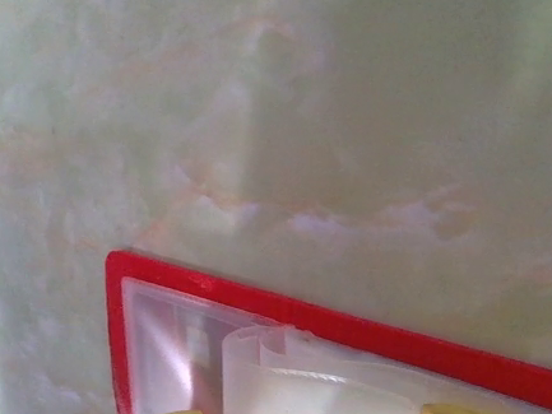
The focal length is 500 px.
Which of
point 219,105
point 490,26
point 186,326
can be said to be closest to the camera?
point 490,26

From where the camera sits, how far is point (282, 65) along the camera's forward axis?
0.11 m

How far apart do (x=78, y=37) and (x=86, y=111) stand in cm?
2.2

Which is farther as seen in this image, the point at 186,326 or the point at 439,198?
the point at 186,326

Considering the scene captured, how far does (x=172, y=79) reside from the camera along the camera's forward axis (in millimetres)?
130

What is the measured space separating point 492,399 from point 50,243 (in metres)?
0.16

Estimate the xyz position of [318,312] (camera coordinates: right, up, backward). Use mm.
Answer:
(10, -24, -110)

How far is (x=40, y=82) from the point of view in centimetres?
17.4

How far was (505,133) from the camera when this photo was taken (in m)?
0.08

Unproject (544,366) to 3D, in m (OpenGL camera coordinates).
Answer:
(0.046, -0.027, -0.081)

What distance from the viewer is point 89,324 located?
0.599 ft

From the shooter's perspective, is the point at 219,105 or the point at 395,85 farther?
the point at 219,105

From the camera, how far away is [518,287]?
8.2 centimetres

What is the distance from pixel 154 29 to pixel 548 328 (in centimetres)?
11.4

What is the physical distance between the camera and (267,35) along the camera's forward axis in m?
0.11

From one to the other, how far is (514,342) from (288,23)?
7.6cm

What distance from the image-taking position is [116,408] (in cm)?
18.1

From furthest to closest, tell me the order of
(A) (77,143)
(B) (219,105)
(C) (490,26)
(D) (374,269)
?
(A) (77,143)
(B) (219,105)
(D) (374,269)
(C) (490,26)

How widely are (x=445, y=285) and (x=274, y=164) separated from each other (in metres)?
0.05

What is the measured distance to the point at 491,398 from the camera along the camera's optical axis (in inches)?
3.39

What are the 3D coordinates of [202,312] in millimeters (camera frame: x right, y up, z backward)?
(-20, -29, -137)

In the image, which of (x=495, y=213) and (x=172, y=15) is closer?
(x=495, y=213)

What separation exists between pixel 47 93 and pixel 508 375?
16.2cm
